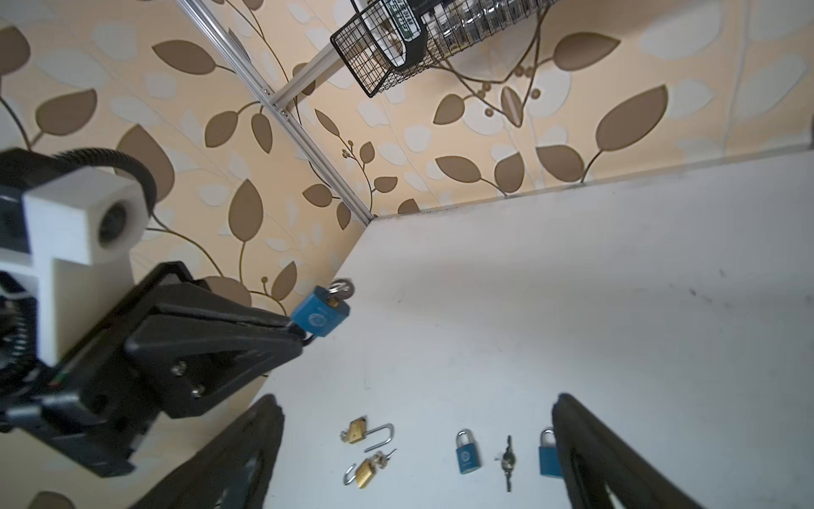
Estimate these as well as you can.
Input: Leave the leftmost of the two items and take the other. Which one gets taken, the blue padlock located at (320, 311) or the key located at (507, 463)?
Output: The key.
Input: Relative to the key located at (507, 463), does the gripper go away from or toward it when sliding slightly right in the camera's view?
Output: Toward.
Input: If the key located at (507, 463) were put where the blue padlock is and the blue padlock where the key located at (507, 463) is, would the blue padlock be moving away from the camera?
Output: Yes.
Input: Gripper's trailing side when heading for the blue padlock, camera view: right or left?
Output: Right.
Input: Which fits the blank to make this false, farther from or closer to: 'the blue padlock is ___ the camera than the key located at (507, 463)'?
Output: Farther from.
